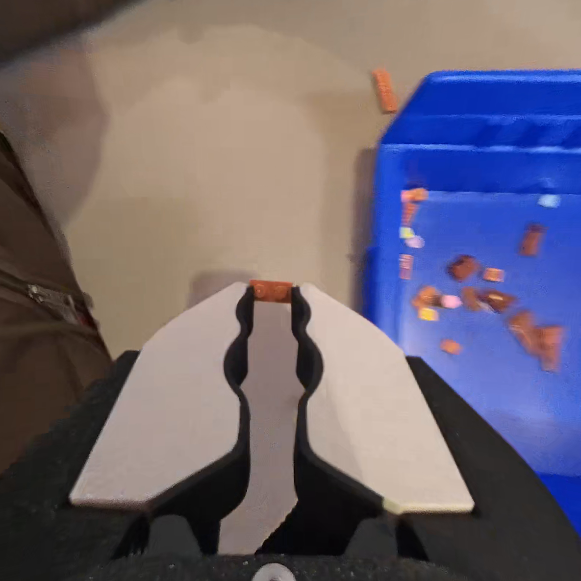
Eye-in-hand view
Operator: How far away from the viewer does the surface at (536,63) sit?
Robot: Roughly 0.298 metres.
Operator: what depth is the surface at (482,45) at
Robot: Somewhere near 0.302 metres.
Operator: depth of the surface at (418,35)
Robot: Its depth is about 0.306 metres.
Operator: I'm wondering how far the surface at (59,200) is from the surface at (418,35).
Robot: It's about 0.295 metres.
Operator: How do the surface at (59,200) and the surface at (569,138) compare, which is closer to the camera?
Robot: The surface at (569,138), I think.
